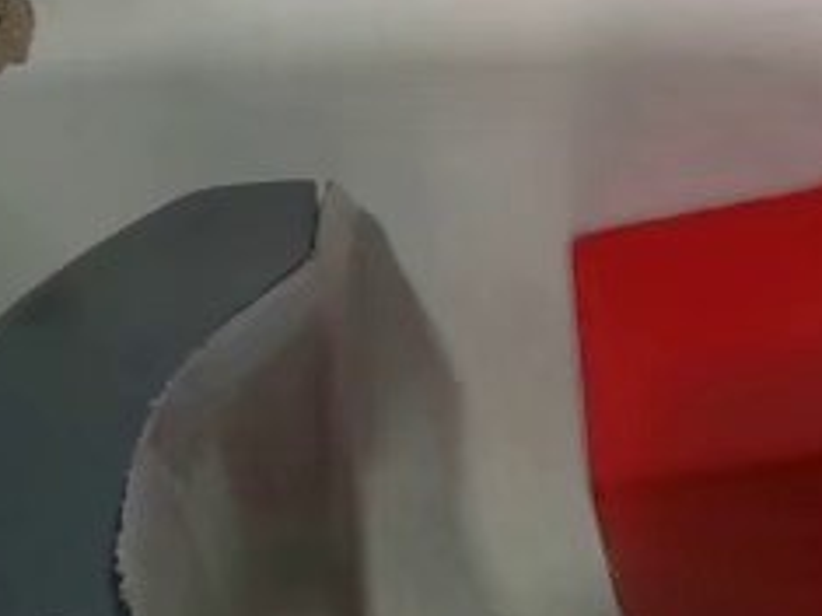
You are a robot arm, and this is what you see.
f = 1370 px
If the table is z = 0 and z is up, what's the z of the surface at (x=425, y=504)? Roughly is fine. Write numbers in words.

zero centimetres

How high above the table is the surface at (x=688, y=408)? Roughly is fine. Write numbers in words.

three centimetres

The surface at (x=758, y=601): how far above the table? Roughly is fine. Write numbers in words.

four centimetres

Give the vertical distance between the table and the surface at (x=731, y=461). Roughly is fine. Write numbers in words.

four centimetres

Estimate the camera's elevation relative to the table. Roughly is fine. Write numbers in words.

twelve centimetres

